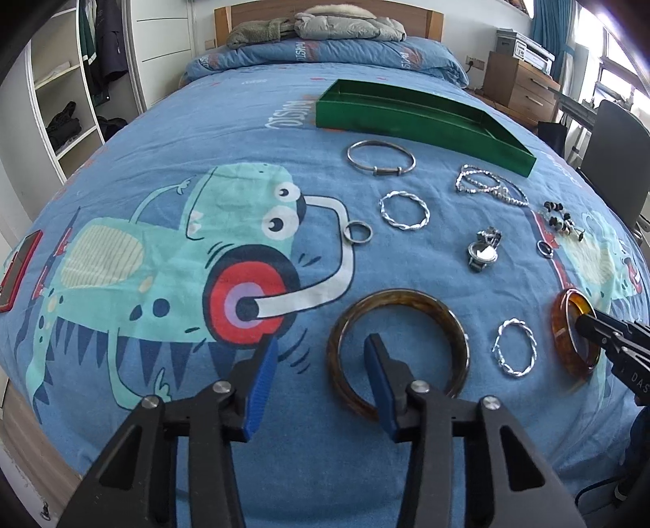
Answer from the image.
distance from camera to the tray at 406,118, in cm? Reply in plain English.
About 23.6 cm from the camera.
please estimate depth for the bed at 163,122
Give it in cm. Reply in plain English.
I'd estimate 38.0 cm.
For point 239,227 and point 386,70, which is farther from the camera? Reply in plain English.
That would be point 386,70.
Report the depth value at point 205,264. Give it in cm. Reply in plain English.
That's 15.8 cm.
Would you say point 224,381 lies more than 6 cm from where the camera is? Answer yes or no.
Yes.
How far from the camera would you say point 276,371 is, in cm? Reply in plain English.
I'd estimate 12.0 cm.
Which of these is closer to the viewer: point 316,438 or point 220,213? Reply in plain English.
Pretty sure it's point 316,438.
